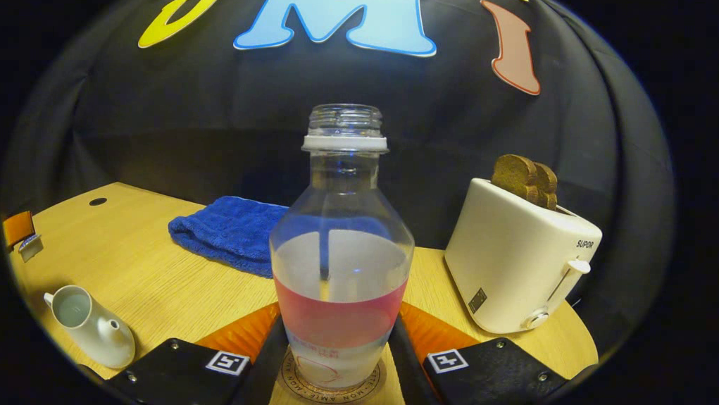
1. How far are the spot at pixel column 398, row 349 and the spot at pixel column 263, row 57 from each other?
[a] 0.452 m
[b] 0.646 m
a
2. Estimate the camera's range to the spot at pixel column 275, row 199.
[a] 0.187 m
[b] 0.377 m
[c] 1.530 m
[d] 0.759 m
b
3. Can you tell if the spot at pixel column 424, row 266 is closer to the camera than the spot at pixel column 398, row 349?
[a] Yes
[b] No
b
4. In terms of distance from the camera, by what margin does the spot at pixel column 263, row 57 exceed the spot at pixel column 259, row 283?
[a] 0.032 m
[b] 0.062 m
b
5. Depth estimate for the spot at pixel column 248, row 261, please.
[a] 2.356 m
[b] 1.087 m
[c] 0.502 m
[d] 0.231 m
d
